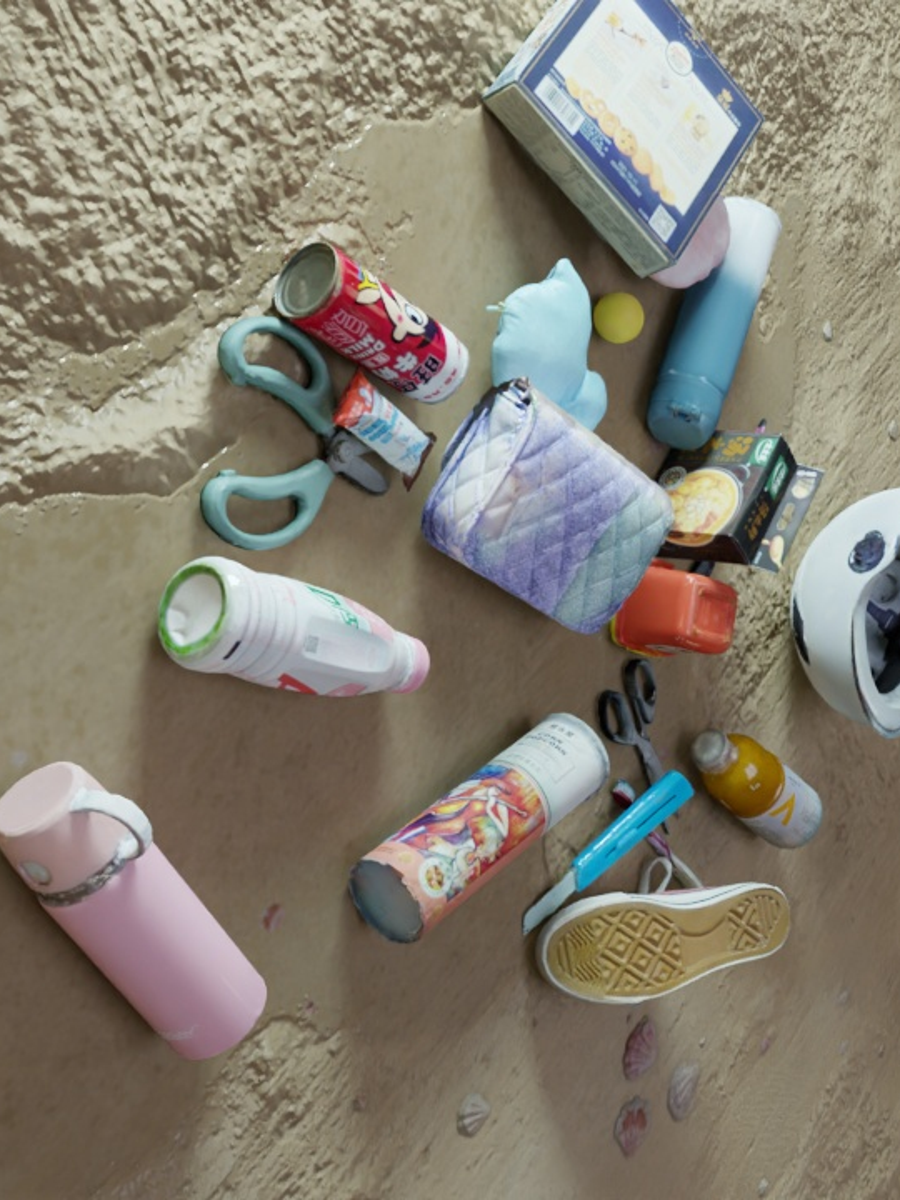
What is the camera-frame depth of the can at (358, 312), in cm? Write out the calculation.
Edges: (284, 264), (460, 385)
Physical size parallel to the image plane ≈ 13.9 cm
Size in pixels = sqrt((460 - 284)^2 + (385 - 264)^2) = 214 px
Focal length ≈ 1530 px
Distance from the camera = focal length * physical size / size in pixels = 1530 * 13.9 / 214 = 99.4 cm
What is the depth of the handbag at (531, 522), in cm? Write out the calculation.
Edges: (447, 446), (647, 571)
Physical size parallel to the image plane ≈ 17.4 cm
Size in pixels = sqrt((647 - 447)^2 + (571 - 446)^2) = 236 px
Distance from the camera = focal length * physical size / size in pixels = 1530 * 17.4 / 236 = 112.8 cm
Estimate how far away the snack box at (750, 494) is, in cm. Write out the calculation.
Edges: (658, 476), (823, 476)
Physical size parallel to the image plane ≈ 13.9 cm
Size in pixels = 823 - 658 = 165 px
Distance from the camera = focal length * physical size / size in pixels = 1530 * 13.9 / 165 = 128.9 cm
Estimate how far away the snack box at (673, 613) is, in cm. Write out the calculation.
Edges: (609, 624), (735, 624)
Physical size parallel to the image plane ≈ 10.5 cm
Size in pixels = 735 - 609 = 126 px
Distance from the camera = focal length * physical size / size in pixels = 1530 * 10.5 / 126 = 127.5 cm
